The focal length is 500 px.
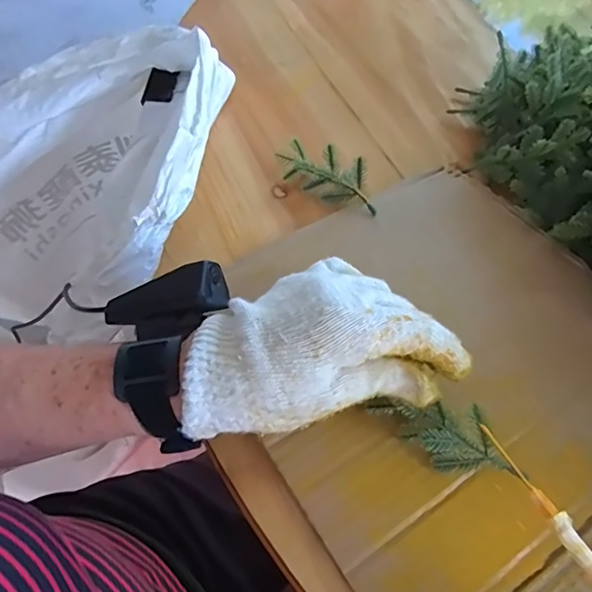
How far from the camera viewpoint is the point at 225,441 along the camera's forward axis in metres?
0.290

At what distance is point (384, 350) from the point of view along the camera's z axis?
24.3 centimetres

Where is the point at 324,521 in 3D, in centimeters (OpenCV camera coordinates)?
(1.5, 11.9, 26.4)

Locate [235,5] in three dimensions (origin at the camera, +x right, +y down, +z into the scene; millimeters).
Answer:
(-67, -322, 558)

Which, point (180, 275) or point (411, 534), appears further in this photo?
point (180, 275)

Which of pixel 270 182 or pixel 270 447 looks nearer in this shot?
pixel 270 447

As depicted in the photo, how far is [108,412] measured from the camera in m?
0.256

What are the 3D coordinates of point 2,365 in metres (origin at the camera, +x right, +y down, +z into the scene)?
(-0.160, 0.038, 0.273)

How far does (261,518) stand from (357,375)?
0.099 m

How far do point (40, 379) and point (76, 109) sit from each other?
0.308 metres

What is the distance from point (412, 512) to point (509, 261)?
0.613ft

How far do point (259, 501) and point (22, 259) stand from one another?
0.470 meters

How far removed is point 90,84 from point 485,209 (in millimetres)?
365

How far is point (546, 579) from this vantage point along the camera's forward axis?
254mm

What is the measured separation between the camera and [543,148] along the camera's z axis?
36.5cm

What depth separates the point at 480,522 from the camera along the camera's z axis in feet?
0.869

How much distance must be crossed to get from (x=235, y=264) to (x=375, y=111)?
0.706ft

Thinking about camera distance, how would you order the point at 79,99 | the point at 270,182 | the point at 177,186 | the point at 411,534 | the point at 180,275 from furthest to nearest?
the point at 79,99 > the point at 270,182 > the point at 177,186 > the point at 180,275 > the point at 411,534

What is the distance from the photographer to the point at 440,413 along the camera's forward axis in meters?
0.277

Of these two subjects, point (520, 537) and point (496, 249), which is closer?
point (520, 537)

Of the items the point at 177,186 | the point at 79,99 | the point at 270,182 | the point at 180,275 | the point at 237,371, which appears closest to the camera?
the point at 237,371

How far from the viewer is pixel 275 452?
284 millimetres

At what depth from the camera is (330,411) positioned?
0.818 ft
